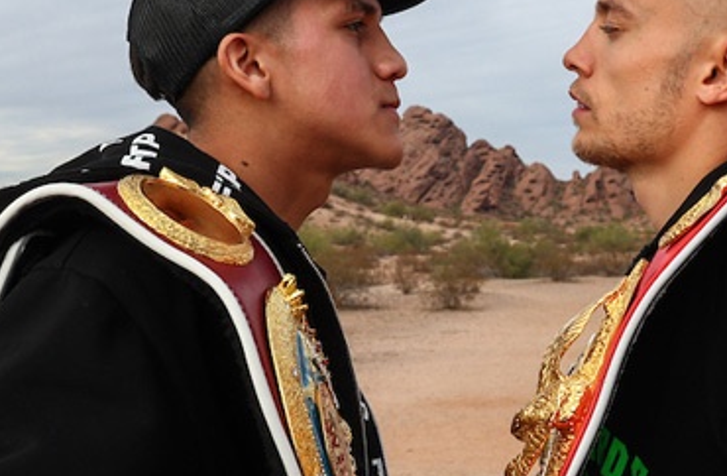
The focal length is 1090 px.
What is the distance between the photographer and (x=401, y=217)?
53.4 meters

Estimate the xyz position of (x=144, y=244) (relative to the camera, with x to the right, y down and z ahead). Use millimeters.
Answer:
(-298, 10, 1515)

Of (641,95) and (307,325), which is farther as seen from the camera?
(641,95)

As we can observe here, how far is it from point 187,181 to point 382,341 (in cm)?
1437

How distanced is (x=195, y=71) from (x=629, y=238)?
112 ft

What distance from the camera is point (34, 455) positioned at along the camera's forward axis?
1337 millimetres

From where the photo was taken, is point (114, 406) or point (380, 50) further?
point (380, 50)

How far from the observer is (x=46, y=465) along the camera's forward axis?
4.38 feet

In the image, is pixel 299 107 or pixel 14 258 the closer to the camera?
pixel 14 258

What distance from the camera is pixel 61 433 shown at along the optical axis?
1367mm

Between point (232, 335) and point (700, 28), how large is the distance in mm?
1121

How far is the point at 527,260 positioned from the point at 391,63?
25118 mm

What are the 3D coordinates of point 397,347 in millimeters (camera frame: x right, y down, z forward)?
(489, 1543, 15315)

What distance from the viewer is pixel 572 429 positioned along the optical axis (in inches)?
68.8

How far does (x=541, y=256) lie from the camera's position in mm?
27516

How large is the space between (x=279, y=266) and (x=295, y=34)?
511 millimetres

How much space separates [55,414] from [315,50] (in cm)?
93

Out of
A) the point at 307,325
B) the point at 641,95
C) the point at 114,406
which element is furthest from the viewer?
the point at 641,95

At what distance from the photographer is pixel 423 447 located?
31.1 ft

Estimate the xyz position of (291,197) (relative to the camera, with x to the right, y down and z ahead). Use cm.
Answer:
(-14, -8, 215)

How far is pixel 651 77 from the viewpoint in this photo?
83.0 inches

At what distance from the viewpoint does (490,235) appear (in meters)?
29.2

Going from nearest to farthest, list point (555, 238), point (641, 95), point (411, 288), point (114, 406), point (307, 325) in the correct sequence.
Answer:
point (114, 406) → point (307, 325) → point (641, 95) → point (411, 288) → point (555, 238)
